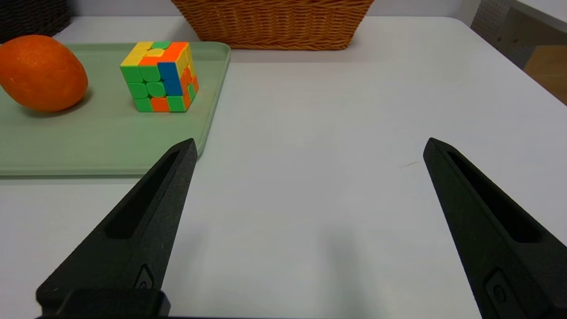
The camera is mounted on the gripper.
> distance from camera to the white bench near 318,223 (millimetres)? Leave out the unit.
222
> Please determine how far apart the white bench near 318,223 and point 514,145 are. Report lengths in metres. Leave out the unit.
0.218
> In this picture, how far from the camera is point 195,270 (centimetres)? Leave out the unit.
19.5
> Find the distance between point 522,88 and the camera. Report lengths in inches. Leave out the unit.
14.5
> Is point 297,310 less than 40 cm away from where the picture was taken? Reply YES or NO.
YES
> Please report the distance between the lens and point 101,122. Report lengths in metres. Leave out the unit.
0.313
